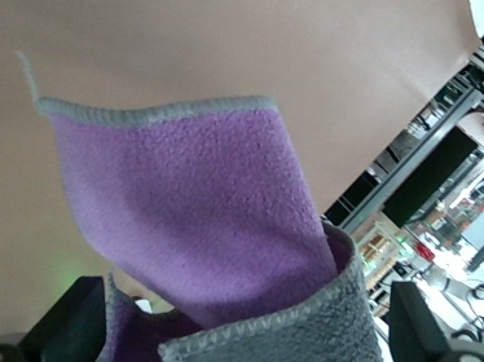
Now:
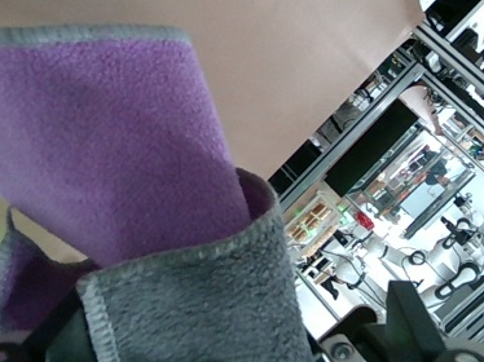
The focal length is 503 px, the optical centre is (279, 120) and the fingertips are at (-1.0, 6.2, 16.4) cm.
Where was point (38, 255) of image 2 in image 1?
[134, 310]
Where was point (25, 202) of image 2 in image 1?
[129, 264]
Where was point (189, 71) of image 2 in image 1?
[278, 137]
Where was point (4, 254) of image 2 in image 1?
[109, 316]
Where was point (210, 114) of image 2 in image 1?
[298, 177]
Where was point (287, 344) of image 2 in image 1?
out of view
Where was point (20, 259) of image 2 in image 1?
[120, 317]
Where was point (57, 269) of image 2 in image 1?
[150, 322]
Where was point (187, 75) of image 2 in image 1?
[276, 141]
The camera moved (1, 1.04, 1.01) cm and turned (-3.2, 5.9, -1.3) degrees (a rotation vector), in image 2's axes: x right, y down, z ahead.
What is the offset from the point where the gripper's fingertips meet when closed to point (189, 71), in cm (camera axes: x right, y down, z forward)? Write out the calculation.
Same point in image 1: (278, 137)
Lens distortion: small
With the camera's turn undone = (278, 137) rotated by (3.2, -5.9, 1.3) degrees = (226, 108)
Parallax in x = 226 - 189 = 37 px
Pixels from centre = 226 - 279 = -53 px
Depth = (focal length * move right - pixels from centre * move ahead) / parallax = (503 * 1 - (-53) * 1.01) / 37 = (503 - (-53.53)) / 37 = 556.53 / 37 = 15.0 cm
Right of the camera = (x - centre x) * depth / focal length = (189 - 279) * 15.0 / 503 = -2.7 cm
Down from the camera = (y - centre y) * depth / focal length = (71 - 120) * 15.0 / 503 = -1.5 cm
From the fingertips = (right, down, depth) - fingertips = (-2.7, -1.5, 15.0) - (-1.0, 6.2, 16.4) = (-1.7, -7.7, -1.4) cm
Between the fingers? no
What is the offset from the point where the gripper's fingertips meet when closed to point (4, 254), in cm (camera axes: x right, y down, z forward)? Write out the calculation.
Same point in image 1: (109, 316)
Lens distortion: small
With the camera's turn undone = (109, 316) rotated by (3.2, -5.9, 1.3) degrees = (49, 287)
Parallax in x = 49 - 4 = 45 px
Pixels from centre = 49 - 279 = -230 px
Depth = (focal length * move right - pixels from centre * move ahead) / parallax = (503 * 1 - (-230) * 1.01) / 45 = (503 - (-232.3)) / 45 = 735.3 / 45 = 16.3 cm
Right of the camera = (x - centre x) * depth / focal length = (4 - 279) * 16.3 / 503 = -8.9 cm
Down from the camera = (y - centre y) * depth / focal length = (254 - 120) * 16.3 / 503 = 4.3 cm
From the fingertips = (right, down, depth) - fingertips = (-8.9, 4.3, 16.3) - (-1.0, 6.2, 16.4) = (-7.9, -1.9, -0.1) cm
Between the fingers? no
